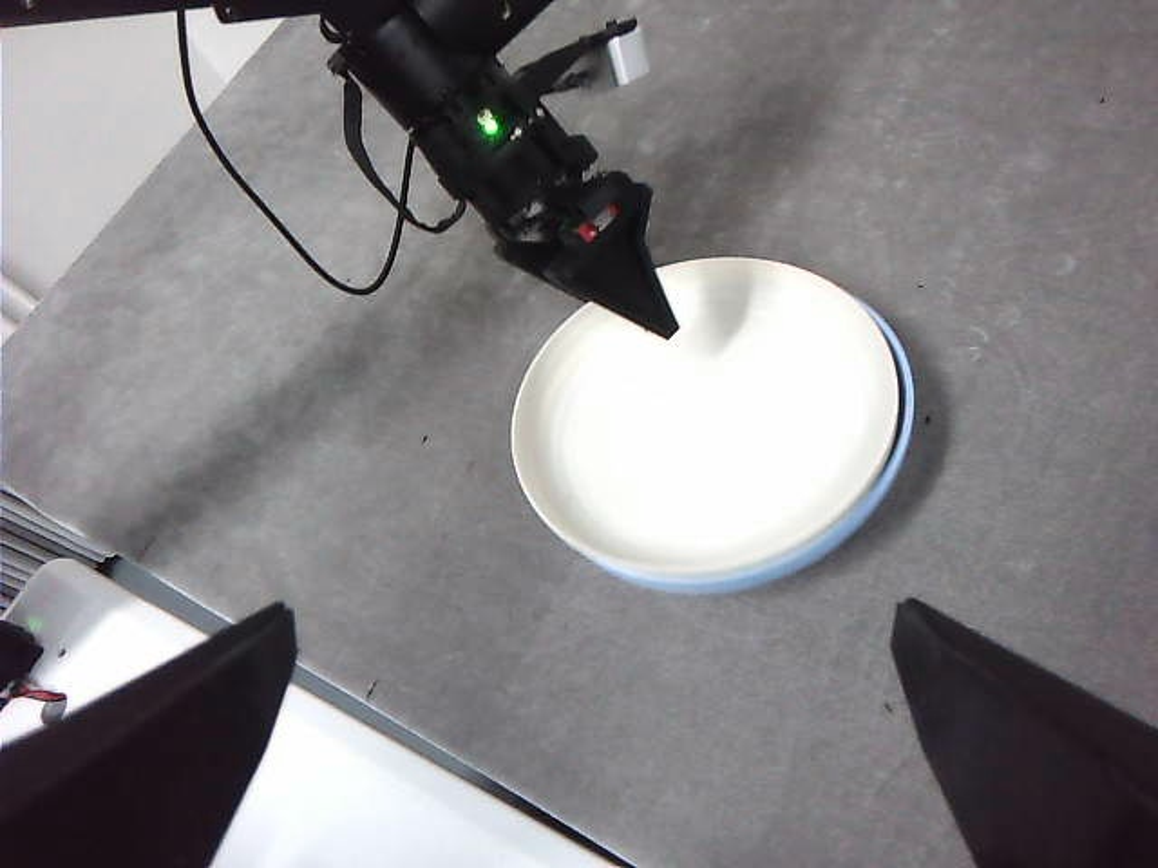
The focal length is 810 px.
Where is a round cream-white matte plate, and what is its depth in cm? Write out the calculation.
Pixel: (697, 452)
Edges: (532, 506), (880, 332)
Apparent size = √((880 − 532)² + (506 − 332)²) = 389 px
Actual size ≈ 20.1 cm
Distance = focal length × actual size ÷ apparent size = 810 × 20.1 ÷ 389 = 41.9 cm
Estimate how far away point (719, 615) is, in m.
0.405
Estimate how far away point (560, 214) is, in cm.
37.3
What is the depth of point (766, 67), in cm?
59.2
